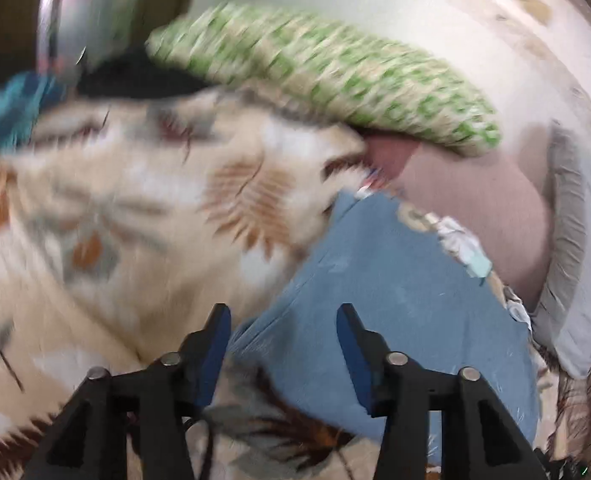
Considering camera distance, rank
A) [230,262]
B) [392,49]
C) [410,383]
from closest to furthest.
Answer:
[410,383]
[230,262]
[392,49]

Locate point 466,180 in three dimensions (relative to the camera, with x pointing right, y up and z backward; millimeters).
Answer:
(329, 113, -412)

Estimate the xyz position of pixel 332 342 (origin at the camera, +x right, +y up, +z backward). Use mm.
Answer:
(33, -90, -216)

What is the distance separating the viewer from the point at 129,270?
0.186 m

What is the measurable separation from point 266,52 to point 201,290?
1.206 ft

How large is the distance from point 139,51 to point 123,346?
1.623 ft

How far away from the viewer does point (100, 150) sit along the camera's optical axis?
25.2 centimetres

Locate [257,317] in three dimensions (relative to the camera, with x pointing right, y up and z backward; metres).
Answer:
(-0.031, -0.064, -0.207)

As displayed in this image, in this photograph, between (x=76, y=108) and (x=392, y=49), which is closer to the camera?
(x=76, y=108)

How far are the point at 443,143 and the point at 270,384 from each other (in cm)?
45.0

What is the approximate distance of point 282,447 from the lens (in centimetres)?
15.1

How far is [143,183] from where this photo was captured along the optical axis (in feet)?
0.817

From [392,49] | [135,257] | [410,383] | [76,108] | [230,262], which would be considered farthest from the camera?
[392,49]

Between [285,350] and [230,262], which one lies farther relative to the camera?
[230,262]

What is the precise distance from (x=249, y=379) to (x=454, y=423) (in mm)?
161

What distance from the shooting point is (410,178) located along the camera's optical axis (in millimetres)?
454

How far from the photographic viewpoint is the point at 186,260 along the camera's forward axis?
215mm

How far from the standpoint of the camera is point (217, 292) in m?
0.210

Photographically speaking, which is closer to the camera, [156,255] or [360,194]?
[156,255]

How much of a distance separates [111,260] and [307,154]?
32.0 centimetres

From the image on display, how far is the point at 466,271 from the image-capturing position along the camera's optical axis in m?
0.388

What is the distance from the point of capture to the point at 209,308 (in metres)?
0.198

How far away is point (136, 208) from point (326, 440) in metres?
0.278
